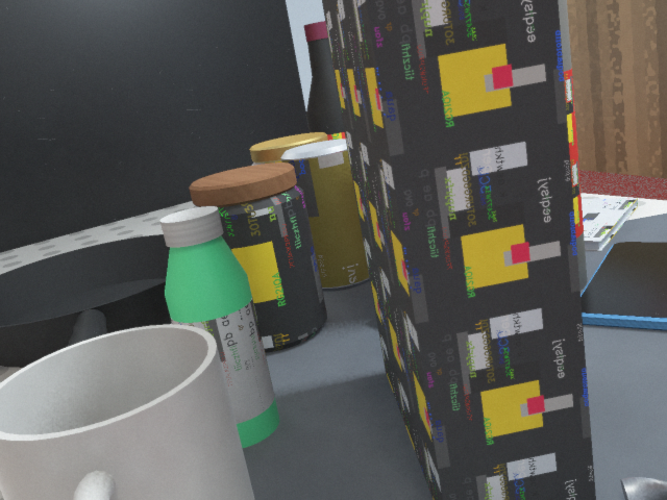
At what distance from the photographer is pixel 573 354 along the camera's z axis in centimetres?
23.6

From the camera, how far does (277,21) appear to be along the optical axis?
1178mm

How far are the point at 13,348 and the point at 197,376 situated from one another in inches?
13.90

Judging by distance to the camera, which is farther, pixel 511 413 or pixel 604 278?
pixel 604 278

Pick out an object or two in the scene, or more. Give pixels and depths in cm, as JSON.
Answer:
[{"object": "bottle", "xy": [222, 311], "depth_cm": 32.8}, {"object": "can", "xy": [331, 211], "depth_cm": 53.6}, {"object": "jar", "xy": [270, 247], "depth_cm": 43.6}, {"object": "pan", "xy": [80, 291], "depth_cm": 68.6}]

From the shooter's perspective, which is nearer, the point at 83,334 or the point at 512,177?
the point at 512,177

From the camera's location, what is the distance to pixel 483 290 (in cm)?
22.7

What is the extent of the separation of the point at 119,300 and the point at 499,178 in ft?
1.184

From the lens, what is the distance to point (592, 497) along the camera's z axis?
9.99 inches

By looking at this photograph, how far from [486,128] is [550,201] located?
0.034m

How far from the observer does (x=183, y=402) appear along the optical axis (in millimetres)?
208

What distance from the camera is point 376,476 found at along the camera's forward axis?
0.304 meters

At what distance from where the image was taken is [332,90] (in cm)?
69.3

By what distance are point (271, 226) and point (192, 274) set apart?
11.7 centimetres

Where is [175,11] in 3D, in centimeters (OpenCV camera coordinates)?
(-26.4, -39.8, 108.2)

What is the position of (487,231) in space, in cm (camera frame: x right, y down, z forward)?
(5.2, -0.6, 22.1)

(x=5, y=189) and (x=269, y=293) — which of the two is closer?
(x=269, y=293)

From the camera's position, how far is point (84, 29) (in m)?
1.015
